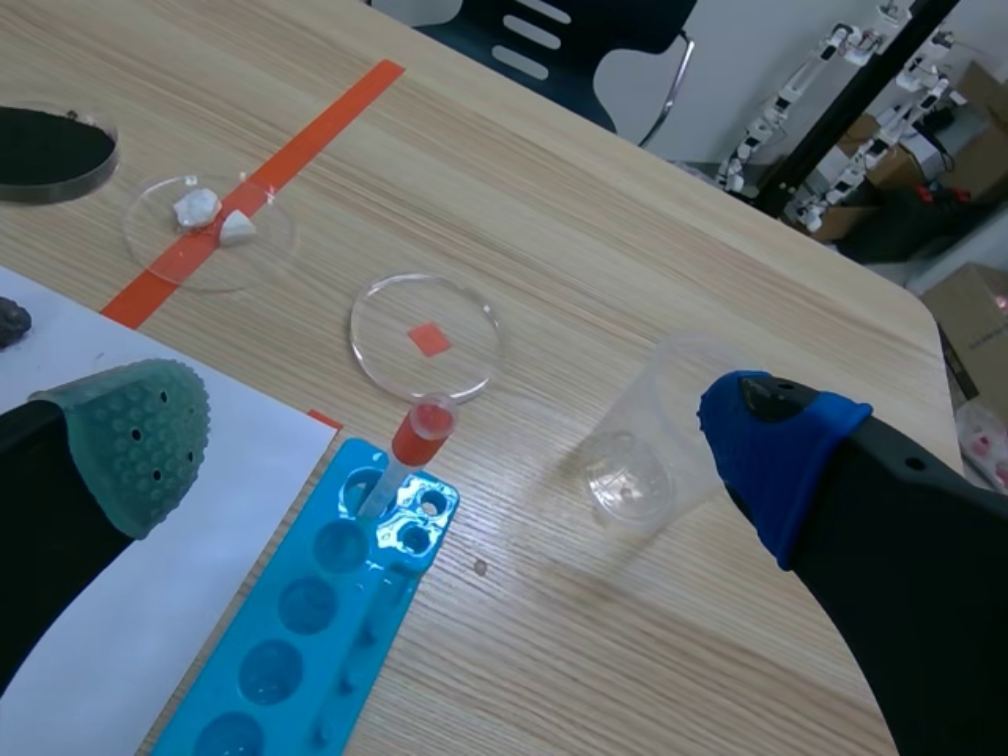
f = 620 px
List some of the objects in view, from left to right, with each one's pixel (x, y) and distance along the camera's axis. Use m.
- black lump: [14, 322], 0.270 m
- black lump: [37, 147], 0.330 m
- petri dish with black powder: [49, 153], 0.330 m
- clear plastic cup: [71, 188], 0.325 m
- white paper sheet: [101, 676], 0.223 m
- clear petri dish: [151, 233], 0.330 m
- white stone piece: [199, 208], 0.334 m
- white stone piece: [237, 229], 0.339 m
- blue test tube rack: [293, 673], 0.185 m
- clear petri dish: [416, 336], 0.350 m
- test tube: [432, 419], 0.155 m
- black chair: [556, 49], 1.013 m
- clear plastic cup: [648, 462], 0.285 m
- cardboard box: [969, 307], 1.631 m

